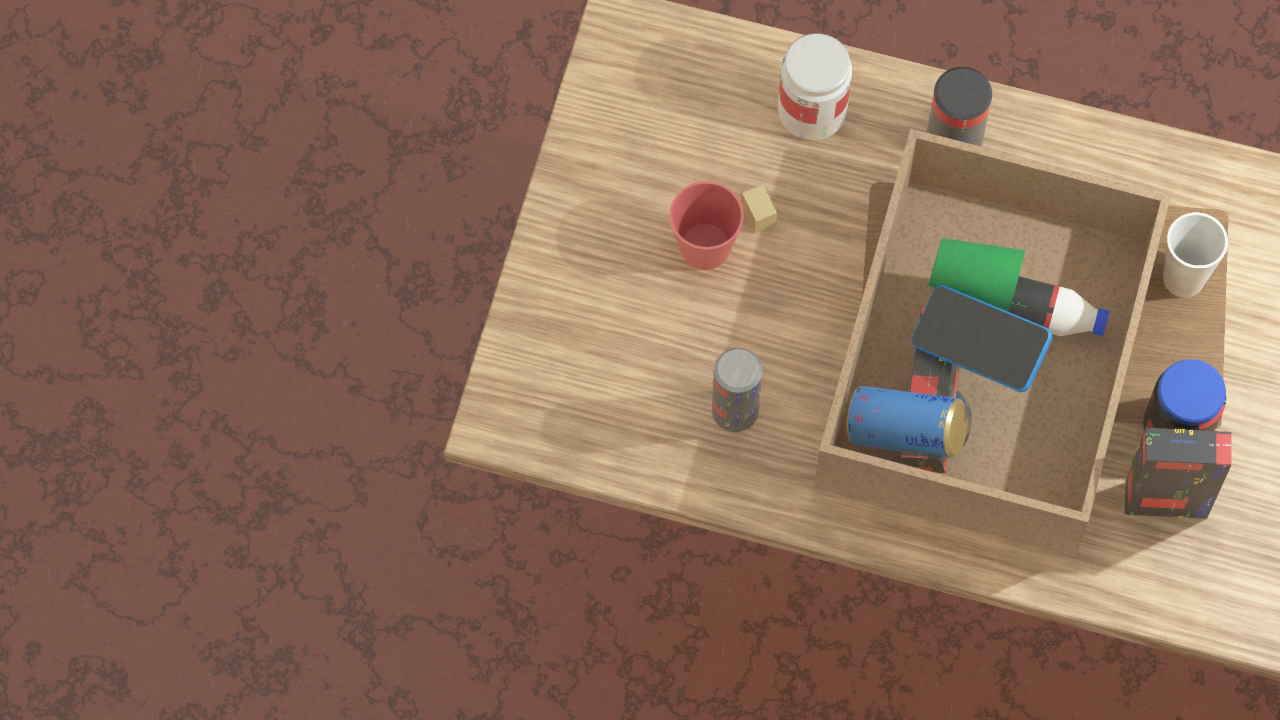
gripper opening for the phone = 0.07 meters.
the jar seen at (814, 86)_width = 0.08 meters.
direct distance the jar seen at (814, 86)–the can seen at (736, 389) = 0.38 meters.
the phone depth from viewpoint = 3.98 meters.
